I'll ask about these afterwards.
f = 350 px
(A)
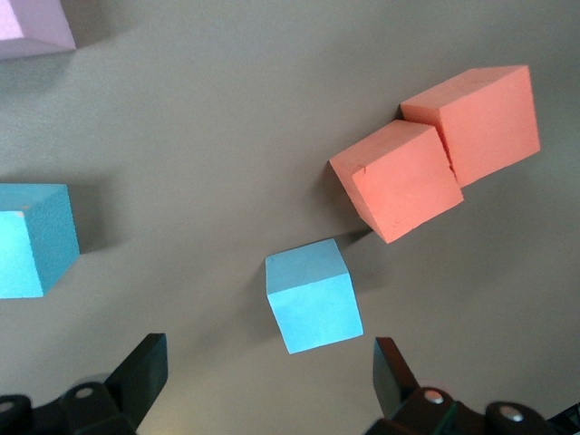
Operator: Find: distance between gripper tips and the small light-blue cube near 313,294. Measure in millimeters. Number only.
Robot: 92
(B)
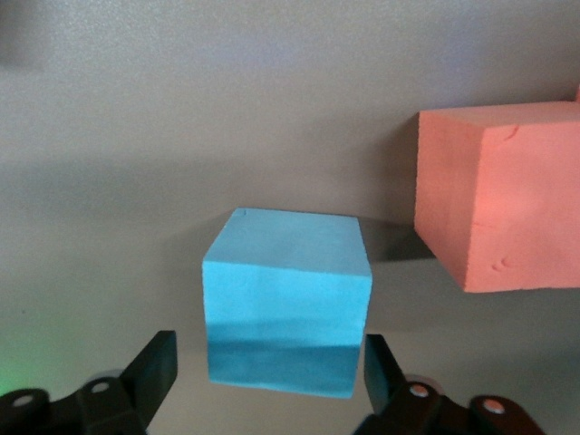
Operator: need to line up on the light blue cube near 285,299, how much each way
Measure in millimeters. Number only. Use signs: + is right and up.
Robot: [+8, +37]
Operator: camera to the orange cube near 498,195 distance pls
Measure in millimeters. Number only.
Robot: 111
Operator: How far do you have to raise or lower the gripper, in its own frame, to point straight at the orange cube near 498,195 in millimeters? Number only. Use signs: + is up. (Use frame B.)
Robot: +75
